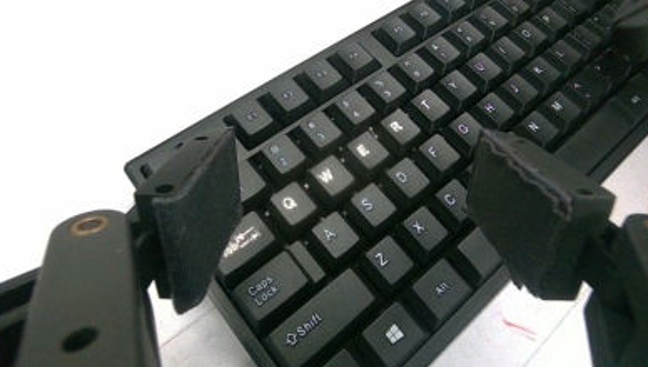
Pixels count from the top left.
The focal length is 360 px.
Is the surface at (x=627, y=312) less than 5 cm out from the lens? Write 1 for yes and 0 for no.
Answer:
0
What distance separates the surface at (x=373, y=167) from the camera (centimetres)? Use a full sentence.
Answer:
The surface at (x=373, y=167) appears at a camera distance of 14.4 cm.
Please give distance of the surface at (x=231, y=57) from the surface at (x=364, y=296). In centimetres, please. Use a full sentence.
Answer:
The real-world distance between the surface at (x=231, y=57) and the surface at (x=364, y=296) is approximately 13.9 cm.
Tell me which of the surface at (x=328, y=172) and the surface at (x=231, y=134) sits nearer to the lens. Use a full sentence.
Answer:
Of the surface at (x=328, y=172) and the surface at (x=231, y=134), the camera is closer to the surface at (x=231, y=134).
